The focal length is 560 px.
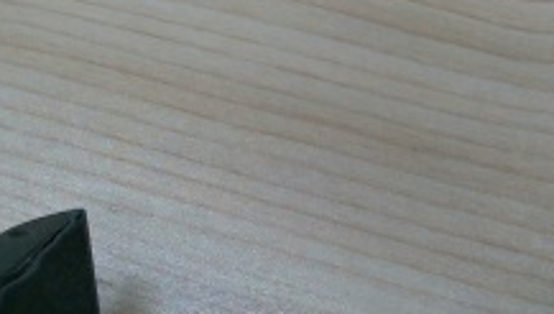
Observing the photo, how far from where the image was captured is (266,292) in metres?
0.10

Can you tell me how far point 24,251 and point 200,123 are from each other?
5.2 cm

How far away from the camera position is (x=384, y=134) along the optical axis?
11.2cm

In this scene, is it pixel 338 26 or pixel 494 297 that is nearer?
pixel 494 297

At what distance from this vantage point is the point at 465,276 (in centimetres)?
9.6

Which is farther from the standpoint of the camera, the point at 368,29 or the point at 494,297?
the point at 368,29

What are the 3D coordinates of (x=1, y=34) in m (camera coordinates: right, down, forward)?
(-0.063, -0.028, 0.133)

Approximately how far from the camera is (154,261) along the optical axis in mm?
102

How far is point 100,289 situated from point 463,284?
6.5 cm

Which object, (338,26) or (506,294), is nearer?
(506,294)

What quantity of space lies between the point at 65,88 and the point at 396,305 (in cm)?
8.3

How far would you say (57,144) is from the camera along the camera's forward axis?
11.6cm

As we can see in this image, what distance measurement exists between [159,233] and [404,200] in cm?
4.7

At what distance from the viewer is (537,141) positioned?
0.11 m

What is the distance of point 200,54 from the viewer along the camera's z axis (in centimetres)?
12.6

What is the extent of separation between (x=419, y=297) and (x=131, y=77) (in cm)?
7.6

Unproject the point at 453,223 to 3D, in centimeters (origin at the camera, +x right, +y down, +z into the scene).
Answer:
(3.3, 1.2, 10.1)

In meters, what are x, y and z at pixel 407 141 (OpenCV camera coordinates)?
(0.026, -0.003, 0.111)

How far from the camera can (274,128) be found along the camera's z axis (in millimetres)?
115

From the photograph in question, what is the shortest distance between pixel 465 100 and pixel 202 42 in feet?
0.19

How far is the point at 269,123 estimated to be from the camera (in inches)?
4.54
